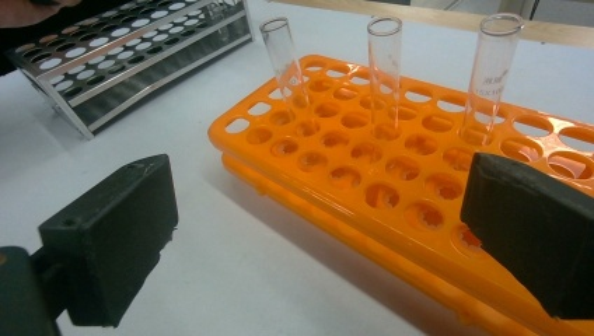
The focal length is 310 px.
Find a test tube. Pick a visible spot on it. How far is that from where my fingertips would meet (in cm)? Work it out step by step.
Where the fingertips would meet: at (320, 185), depth ~ 11.2 cm
Test tube: at (502, 25), depth ~ 12.3 cm
Forward = object depth - fingertip depth = 12.3 - 11.2 = 1.1 cm
Right of the fingertips ~ 7.5 cm
Down from the fingertips ~ -6.5 cm
Total distance = sqrt(forward**2 + right**2 + down**2) = sqrt(1.1**2 + 7.5**2 + (-6.5)**2) = 10.0 cm
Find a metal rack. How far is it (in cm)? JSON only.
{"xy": [97, 65], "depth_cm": 30.8}
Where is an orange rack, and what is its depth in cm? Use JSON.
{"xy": [371, 186], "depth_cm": 16.0}
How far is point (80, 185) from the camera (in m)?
0.264
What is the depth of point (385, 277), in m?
0.175
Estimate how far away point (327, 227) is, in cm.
18.0
